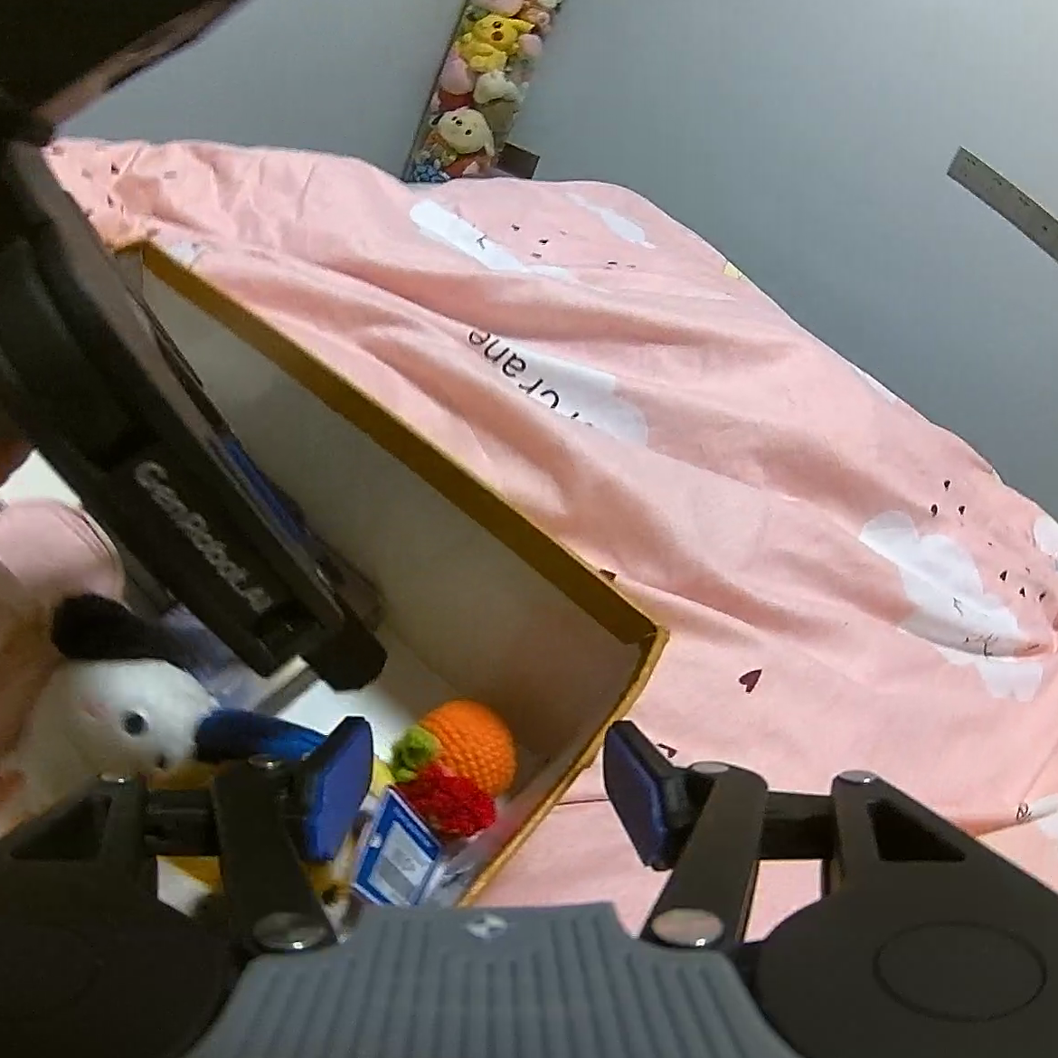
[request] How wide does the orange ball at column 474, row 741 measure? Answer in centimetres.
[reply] 3.9 centimetres
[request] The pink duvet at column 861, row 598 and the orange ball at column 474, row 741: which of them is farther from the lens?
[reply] the pink duvet
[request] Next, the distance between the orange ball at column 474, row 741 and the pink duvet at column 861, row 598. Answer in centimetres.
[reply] 32.3 centimetres
